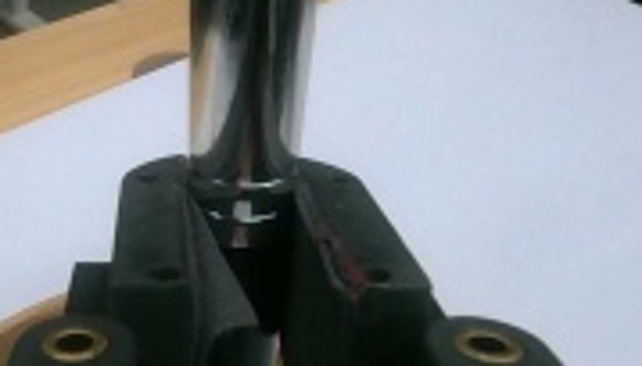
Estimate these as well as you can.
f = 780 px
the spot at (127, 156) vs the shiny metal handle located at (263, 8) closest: the shiny metal handle located at (263, 8)
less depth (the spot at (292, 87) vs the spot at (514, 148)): the spot at (292, 87)
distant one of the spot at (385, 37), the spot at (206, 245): the spot at (385, 37)
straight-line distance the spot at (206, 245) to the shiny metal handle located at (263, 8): 2.8 centimeters
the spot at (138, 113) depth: 32.7 centimeters
